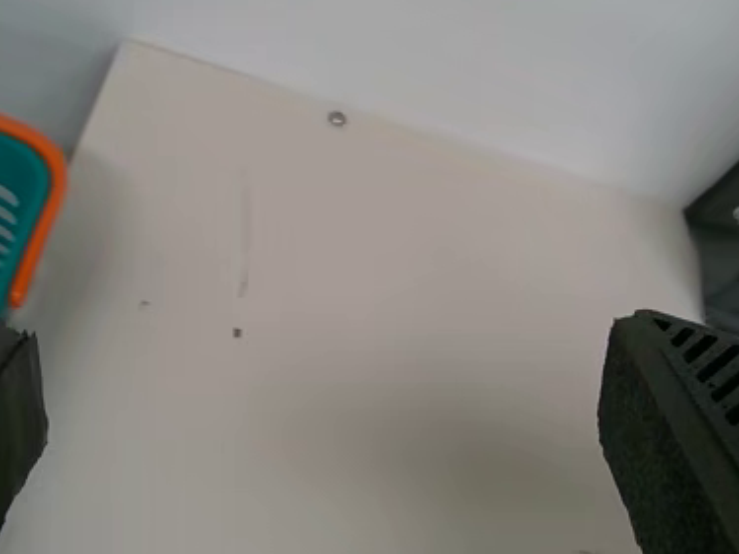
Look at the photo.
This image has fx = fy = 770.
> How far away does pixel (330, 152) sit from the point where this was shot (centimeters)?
about 57.6cm
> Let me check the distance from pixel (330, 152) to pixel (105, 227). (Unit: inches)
about 6.9in
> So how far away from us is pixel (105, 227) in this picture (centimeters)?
about 48.3cm
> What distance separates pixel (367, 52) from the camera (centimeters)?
about 56.8cm
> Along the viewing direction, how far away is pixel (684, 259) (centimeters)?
about 63.8cm
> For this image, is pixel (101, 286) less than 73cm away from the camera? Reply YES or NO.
YES
